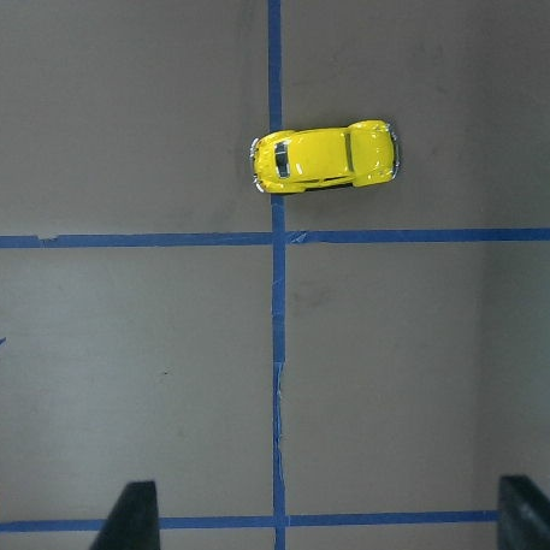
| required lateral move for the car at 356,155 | right |
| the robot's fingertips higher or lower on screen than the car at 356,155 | lower |
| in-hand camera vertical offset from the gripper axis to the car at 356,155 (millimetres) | up 133 |
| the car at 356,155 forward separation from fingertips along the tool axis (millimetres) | 263 |
